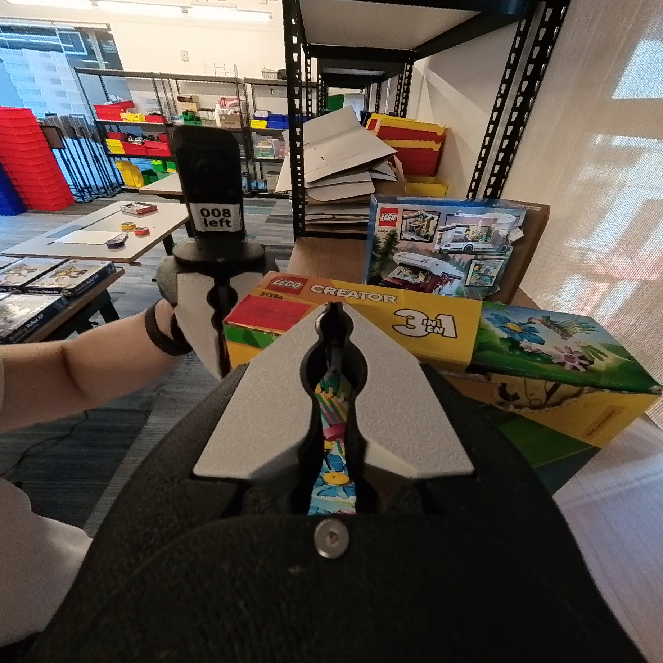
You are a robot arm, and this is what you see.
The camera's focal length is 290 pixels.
**Question:** camera to point 514,581 distance pls
A) 44 mm
B) 89 mm
C) 11 mm
D) 22 mm
**Answer:** A

**Question:** Is the separation between point 351,296 and the camera under 100 mm?
A) No
B) Yes
**Answer:** A

**Question:** Range to point 147,373?
A) 729 mm
B) 384 mm
C) 107 mm
D) 202 mm
**Answer:** B

